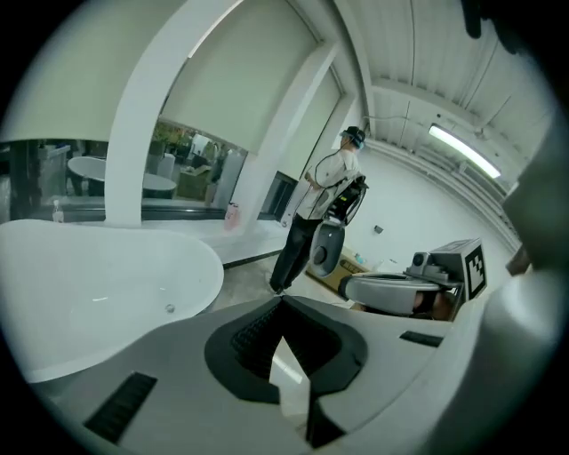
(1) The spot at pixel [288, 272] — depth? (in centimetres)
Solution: about 121.6cm
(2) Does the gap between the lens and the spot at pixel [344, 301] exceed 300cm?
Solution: no
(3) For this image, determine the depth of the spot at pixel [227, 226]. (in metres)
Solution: about 1.130m
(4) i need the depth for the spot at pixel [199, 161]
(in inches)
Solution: about 37.2in
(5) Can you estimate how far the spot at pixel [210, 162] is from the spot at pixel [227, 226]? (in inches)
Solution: about 23.3in
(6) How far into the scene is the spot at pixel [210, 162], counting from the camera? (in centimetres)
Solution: about 101.6cm
